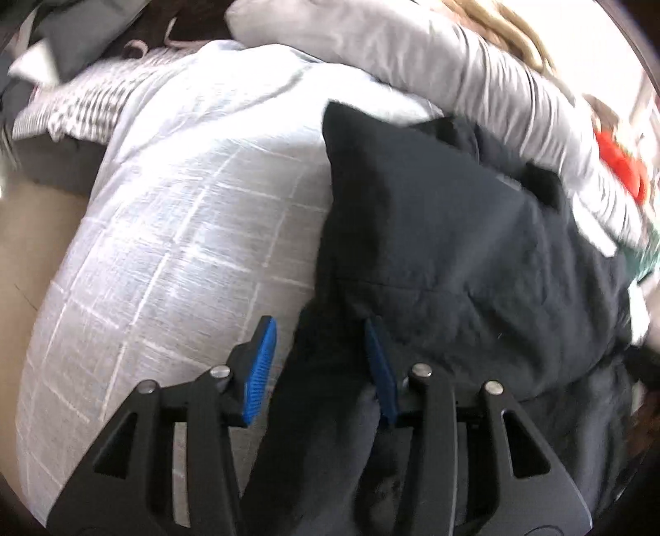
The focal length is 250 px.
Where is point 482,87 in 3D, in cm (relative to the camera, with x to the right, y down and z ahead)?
(25.3, -28.0, 26.6)

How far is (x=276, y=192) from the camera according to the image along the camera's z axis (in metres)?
0.175

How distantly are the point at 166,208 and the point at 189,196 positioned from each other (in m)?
0.019

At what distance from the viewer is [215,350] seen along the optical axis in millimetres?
122

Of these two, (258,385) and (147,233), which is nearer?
(258,385)

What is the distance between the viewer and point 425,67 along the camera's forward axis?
0.287 m

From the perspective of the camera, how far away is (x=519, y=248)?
14.3 cm

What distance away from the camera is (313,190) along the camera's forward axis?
183 mm

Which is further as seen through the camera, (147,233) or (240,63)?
(240,63)

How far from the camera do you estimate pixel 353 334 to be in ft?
0.359

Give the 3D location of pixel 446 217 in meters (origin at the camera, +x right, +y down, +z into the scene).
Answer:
(0.066, -0.026, 0.123)

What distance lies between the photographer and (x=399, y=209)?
0.118 meters

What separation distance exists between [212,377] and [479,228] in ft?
0.494

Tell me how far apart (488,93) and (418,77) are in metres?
0.119

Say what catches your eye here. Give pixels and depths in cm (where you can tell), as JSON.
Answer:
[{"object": "black coat", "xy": [454, 248], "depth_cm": 12.2}, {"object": "pillow", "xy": [413, 45]}, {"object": "bed", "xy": [173, 231], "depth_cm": 14.3}]

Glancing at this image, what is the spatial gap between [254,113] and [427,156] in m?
0.175

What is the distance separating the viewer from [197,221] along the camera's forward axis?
150 mm

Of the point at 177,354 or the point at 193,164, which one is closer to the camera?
the point at 177,354
